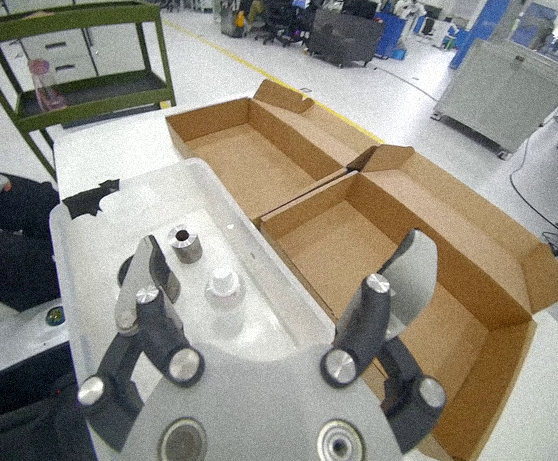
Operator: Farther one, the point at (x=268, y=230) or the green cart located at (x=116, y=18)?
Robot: the green cart located at (x=116, y=18)
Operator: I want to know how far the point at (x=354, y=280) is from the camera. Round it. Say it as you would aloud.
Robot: thirty-one centimetres
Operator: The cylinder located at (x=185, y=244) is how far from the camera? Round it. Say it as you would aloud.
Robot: twenty-eight centimetres
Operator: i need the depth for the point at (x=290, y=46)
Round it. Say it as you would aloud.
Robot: three hundred forty-three centimetres
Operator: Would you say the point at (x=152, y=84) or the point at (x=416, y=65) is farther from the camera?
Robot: the point at (x=416, y=65)
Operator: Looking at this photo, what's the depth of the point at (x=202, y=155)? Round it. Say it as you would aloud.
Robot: forty-six centimetres
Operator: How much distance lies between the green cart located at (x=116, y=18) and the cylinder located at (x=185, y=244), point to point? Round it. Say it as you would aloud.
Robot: ninety-eight centimetres
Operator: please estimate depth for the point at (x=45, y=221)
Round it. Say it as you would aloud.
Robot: fifty-one centimetres
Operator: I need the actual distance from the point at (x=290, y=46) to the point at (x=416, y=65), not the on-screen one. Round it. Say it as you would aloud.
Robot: two hundred twenty-seven centimetres
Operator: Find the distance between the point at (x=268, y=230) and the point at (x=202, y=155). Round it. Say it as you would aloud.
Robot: twenty-six centimetres
